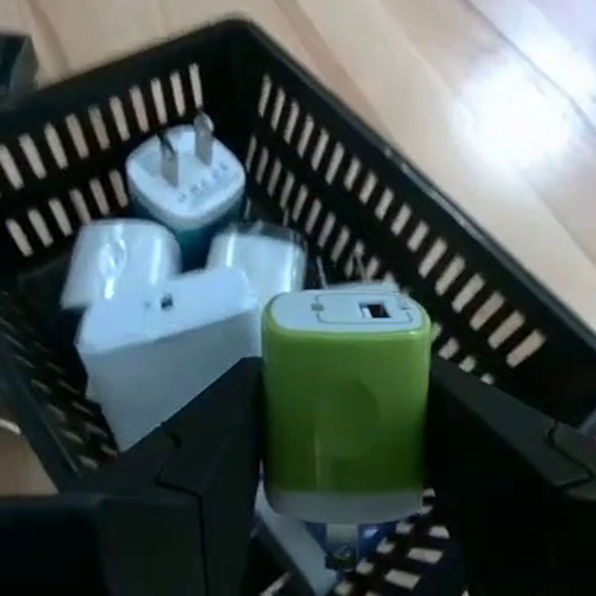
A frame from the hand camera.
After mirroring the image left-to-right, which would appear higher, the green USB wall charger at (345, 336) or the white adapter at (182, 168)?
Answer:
the white adapter
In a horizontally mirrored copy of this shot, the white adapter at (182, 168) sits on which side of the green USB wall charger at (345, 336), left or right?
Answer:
right
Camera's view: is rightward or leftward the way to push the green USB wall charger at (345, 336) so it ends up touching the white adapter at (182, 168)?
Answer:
leftward
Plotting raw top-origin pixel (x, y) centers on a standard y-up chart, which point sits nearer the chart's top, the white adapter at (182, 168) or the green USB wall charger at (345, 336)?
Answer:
the green USB wall charger
